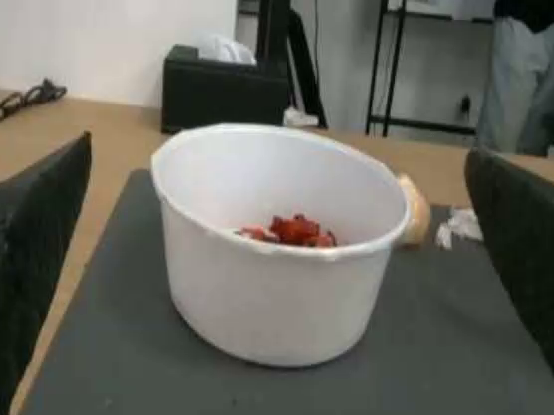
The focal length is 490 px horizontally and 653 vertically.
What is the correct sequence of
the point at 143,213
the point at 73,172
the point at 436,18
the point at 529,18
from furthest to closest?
the point at 436,18, the point at 529,18, the point at 143,213, the point at 73,172

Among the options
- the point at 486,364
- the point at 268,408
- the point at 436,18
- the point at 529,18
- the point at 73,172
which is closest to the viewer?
the point at 73,172

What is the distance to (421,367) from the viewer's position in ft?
1.370

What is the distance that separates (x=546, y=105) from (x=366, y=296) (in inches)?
90.02

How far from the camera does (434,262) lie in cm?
56.3

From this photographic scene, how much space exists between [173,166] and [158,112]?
432mm

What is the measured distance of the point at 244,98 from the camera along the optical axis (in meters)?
0.769

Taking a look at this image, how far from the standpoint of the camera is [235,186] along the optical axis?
0.528 m

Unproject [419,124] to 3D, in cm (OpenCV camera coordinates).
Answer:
(80.2, -35.5, 277.8)

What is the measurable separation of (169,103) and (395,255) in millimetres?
398

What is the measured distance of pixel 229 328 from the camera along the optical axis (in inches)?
14.89

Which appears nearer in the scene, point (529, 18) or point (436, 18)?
point (529, 18)

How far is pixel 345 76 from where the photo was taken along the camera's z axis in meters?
3.051

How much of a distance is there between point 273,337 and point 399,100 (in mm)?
2901

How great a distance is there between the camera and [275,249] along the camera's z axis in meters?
0.337

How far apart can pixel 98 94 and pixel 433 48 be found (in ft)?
8.425

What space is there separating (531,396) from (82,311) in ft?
1.228

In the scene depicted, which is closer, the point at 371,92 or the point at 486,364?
the point at 486,364

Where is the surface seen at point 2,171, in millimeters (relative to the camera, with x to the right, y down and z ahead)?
(-354, -34, 594)

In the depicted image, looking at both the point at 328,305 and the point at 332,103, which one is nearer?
the point at 328,305

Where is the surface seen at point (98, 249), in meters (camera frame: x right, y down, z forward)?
(-0.184, 0.032, 0.488)

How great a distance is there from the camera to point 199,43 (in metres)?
0.818

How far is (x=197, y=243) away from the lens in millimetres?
358
